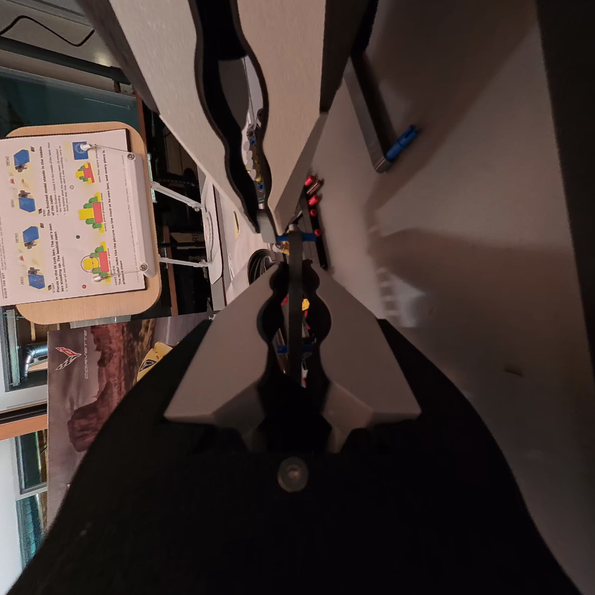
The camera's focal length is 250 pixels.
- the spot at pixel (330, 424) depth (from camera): 7.5 centimeters
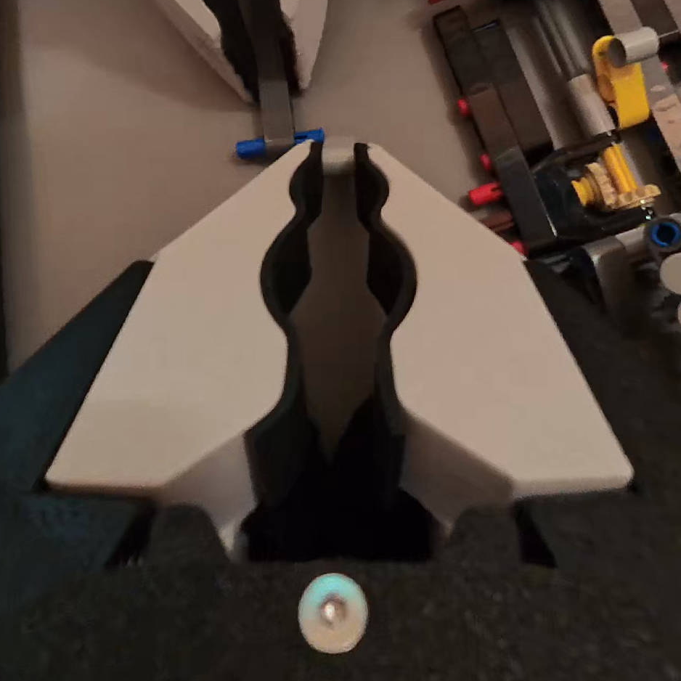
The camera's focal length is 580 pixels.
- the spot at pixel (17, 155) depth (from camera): 16.2 centimeters
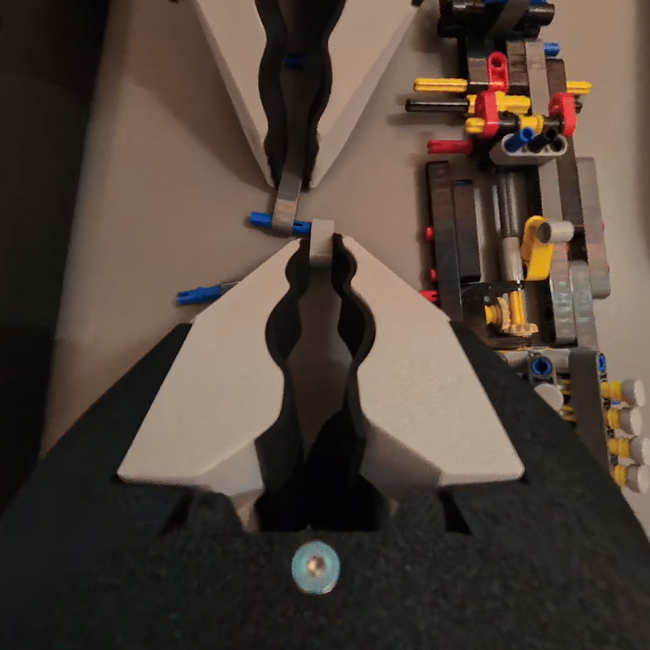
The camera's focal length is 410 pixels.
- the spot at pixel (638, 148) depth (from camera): 15.7 centimeters
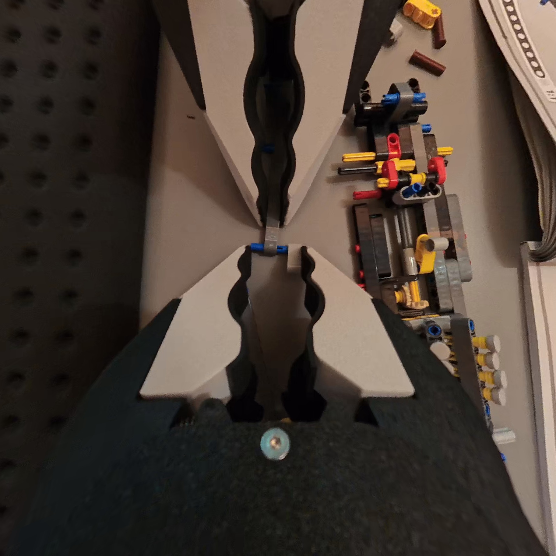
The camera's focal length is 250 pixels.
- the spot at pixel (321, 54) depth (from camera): 9.6 centimeters
